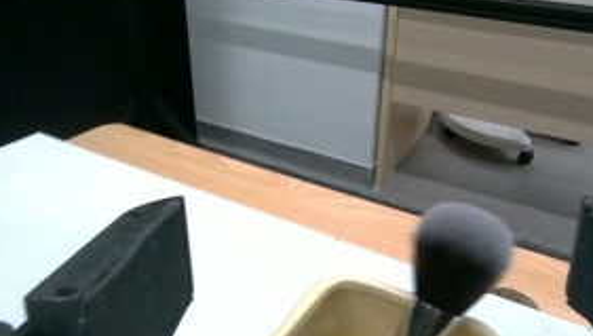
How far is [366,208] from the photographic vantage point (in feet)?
1.529

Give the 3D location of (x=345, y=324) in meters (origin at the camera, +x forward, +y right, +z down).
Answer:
(0.205, 0.022, 0.071)

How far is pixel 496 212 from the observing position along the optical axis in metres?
1.444

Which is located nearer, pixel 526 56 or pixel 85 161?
pixel 85 161

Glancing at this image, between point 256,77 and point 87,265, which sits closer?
point 87,265

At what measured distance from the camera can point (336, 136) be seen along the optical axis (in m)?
1.615

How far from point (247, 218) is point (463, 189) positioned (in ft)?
4.311

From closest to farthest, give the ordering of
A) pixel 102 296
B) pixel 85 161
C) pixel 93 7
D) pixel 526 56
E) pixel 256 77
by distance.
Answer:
pixel 102 296
pixel 85 161
pixel 526 56
pixel 93 7
pixel 256 77

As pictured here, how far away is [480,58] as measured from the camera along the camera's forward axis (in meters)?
1.259

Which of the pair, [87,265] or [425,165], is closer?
[87,265]

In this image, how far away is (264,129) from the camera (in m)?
1.793

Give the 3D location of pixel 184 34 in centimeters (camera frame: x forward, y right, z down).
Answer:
(152.8, -35.3, -42.4)

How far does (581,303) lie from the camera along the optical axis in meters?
0.094

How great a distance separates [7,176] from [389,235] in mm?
393

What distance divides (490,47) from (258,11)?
76.7cm

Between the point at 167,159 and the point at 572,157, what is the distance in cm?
174.5

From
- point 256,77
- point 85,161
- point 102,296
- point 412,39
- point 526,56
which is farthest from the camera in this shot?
point 256,77

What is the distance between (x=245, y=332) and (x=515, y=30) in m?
1.161

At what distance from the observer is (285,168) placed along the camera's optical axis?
1.702 metres

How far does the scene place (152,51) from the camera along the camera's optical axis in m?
1.574

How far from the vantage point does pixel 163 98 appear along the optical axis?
1.663m

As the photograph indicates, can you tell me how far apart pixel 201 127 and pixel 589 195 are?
1.509 m

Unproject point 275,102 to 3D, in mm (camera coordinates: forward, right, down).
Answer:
(1702, -72, -237)
